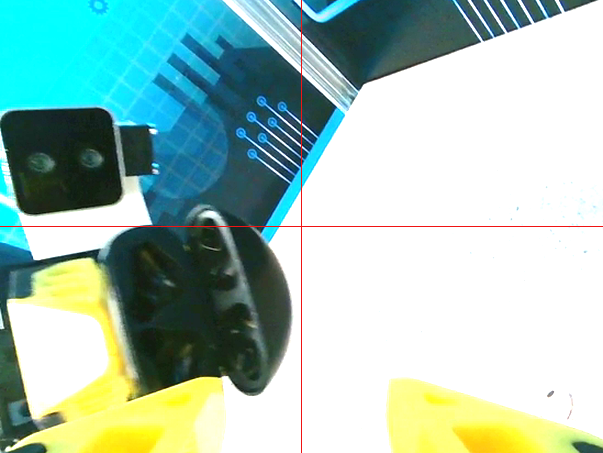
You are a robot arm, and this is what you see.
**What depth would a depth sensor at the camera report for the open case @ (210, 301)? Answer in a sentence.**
Along the camera's viewing axis, the open case @ (210, 301) is 10.8 cm out.

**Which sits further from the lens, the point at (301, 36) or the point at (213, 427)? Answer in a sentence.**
When the point at (213, 427) and the point at (301, 36) are compared by camera distance, the farther is the point at (301, 36).

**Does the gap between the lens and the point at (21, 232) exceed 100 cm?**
No.

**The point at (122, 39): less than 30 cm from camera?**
No.

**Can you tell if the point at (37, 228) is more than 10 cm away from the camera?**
Yes.

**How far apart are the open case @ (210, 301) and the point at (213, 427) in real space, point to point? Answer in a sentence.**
Between the open case @ (210, 301) and the point at (213, 427), the distance is 3.3 cm.

